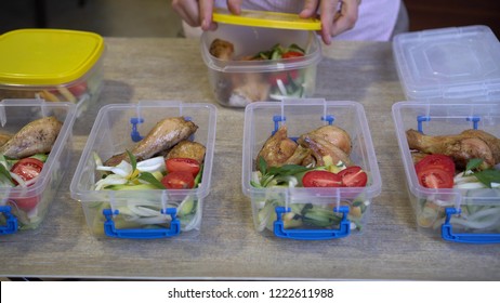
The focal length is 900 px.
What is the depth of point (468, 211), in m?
1.002
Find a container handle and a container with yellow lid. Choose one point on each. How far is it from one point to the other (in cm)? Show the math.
Container handle: at (312, 232), depth ≈ 100.9 cm
Container with yellow lid: at (261, 56), depth ≈ 126.5 cm
Difference across the image ≈ 23.0 cm
Depth difference = 126.5 - 100.9 = 25.6 cm
Distance = √(difference across the image² + depth difference²) = √(23.0² + 25.6²) = 34.4 cm
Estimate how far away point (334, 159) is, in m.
1.061
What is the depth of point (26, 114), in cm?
118.2
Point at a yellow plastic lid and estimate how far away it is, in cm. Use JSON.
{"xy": [266, 20], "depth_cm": 119.2}
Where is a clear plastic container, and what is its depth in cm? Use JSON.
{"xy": [142, 201], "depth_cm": 100.1}
